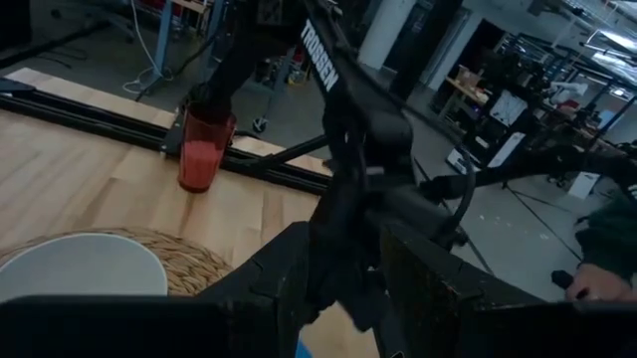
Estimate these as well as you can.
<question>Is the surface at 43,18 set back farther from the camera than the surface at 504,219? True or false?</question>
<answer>false</answer>
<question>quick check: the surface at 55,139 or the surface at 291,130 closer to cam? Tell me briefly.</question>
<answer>The surface at 55,139, I think.</answer>
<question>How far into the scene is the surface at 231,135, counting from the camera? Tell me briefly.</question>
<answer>The surface at 231,135 sits about 0.60 m away.</answer>
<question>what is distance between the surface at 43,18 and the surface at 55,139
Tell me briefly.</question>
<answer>Just about 3.25 m.</answer>
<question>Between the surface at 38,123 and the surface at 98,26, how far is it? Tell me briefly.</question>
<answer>My estimate is 3.41 m.</answer>
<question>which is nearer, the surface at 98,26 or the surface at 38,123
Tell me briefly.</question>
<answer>The surface at 38,123 is nearer.</answer>
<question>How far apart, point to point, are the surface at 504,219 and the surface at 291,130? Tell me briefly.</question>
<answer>Around 2.49 m, point to point.</answer>
